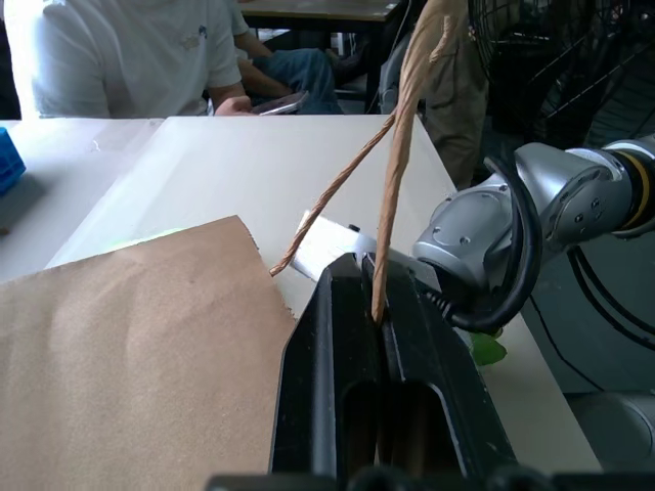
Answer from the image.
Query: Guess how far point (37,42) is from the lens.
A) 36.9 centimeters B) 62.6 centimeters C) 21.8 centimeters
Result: B
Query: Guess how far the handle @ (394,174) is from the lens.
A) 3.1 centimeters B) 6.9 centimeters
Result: B
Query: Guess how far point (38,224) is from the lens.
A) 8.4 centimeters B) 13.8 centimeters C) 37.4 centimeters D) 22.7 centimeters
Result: C
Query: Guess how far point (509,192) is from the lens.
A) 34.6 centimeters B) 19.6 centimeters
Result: B
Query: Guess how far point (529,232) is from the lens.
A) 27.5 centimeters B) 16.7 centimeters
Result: B
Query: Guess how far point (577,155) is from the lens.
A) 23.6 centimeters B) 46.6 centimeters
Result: A
